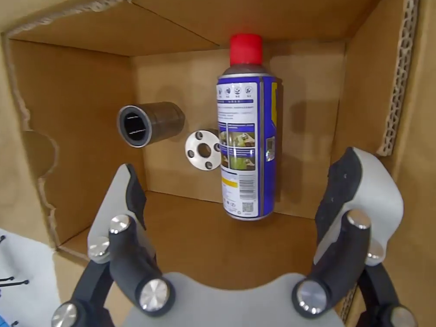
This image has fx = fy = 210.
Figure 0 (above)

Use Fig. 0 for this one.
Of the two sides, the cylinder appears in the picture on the left.
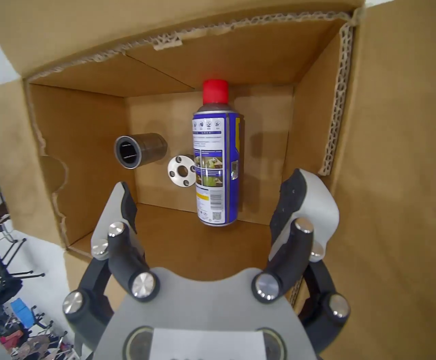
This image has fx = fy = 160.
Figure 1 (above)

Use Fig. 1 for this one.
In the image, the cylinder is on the left.
